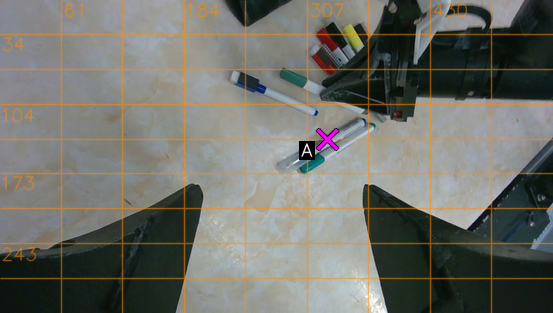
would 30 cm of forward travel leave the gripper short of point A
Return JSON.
{"estimate": false}
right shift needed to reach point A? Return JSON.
{"estimate": true}
